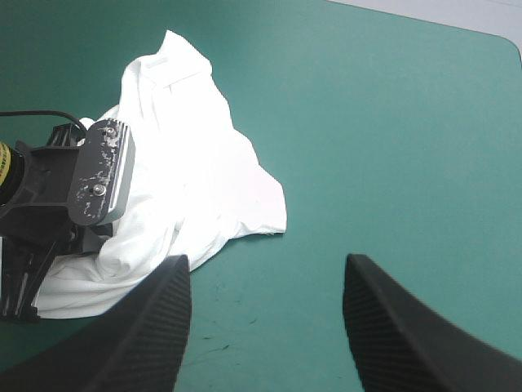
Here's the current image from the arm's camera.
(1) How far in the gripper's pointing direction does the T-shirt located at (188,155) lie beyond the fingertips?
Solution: 33.7 centimetres
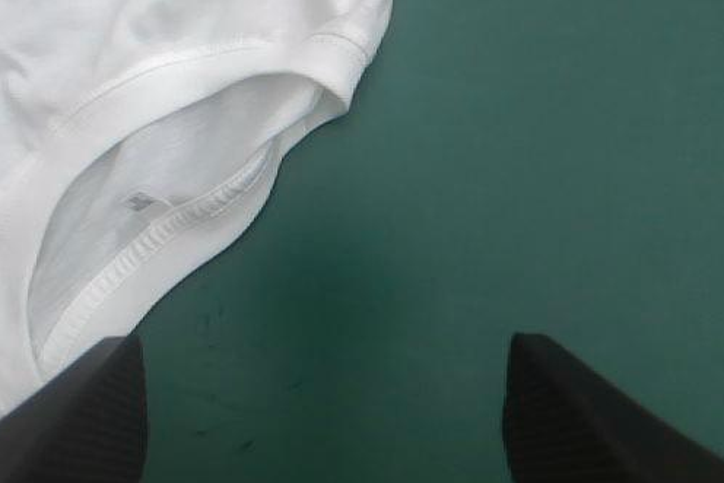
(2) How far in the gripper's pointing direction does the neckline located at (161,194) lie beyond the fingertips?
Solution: 17.8 centimetres
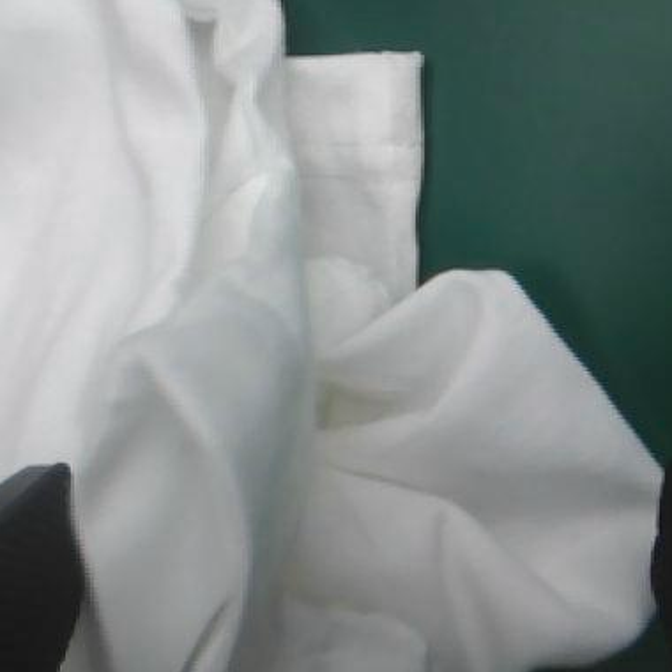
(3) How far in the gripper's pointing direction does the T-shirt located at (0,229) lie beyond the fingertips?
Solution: 6.5 centimetres
